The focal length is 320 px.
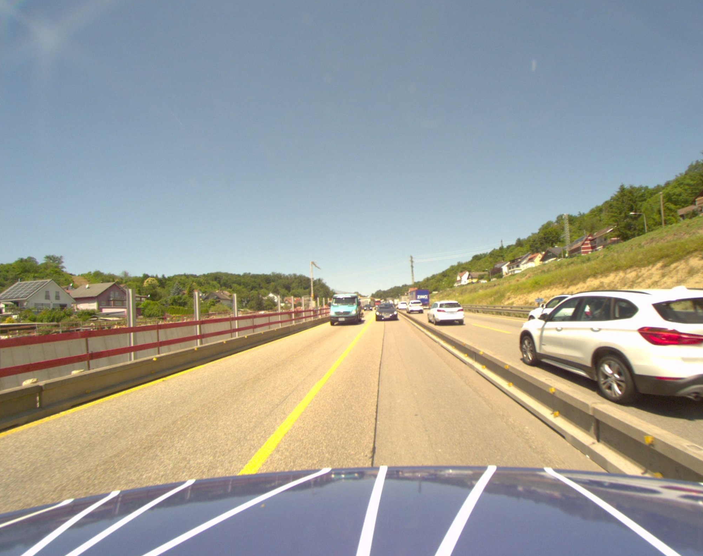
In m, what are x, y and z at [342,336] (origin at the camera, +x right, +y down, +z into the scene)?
(-0.35, 2.95, 16.14)

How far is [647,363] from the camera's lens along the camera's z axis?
11.0ft

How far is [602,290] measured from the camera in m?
21.5

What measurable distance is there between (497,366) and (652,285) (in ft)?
64.9

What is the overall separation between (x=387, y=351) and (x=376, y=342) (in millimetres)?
2620

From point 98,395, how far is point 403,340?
31.8ft

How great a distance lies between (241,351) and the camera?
11.5m

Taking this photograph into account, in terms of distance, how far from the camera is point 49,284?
3432 inches

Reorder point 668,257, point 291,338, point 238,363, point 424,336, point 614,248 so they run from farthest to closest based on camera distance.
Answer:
point 614,248
point 668,257
point 291,338
point 424,336
point 238,363

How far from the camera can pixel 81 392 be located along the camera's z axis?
5810 mm

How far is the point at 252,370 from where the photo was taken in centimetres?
853

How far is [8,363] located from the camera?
3047cm

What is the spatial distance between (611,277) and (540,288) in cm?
969

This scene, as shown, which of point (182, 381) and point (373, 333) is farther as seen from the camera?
point (373, 333)

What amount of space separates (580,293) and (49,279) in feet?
370

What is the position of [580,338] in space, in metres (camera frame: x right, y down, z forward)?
(3.77, 0.99, 4.82)

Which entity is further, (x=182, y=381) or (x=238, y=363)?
(x=238, y=363)

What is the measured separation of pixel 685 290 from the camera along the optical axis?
14.7m

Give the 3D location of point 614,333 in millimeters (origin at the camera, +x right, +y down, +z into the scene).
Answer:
(3996, 825, 4405)

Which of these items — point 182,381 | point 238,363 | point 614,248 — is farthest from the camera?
point 614,248

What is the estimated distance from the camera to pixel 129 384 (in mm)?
6789

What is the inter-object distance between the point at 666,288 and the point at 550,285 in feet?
47.9

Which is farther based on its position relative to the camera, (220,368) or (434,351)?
(434,351)
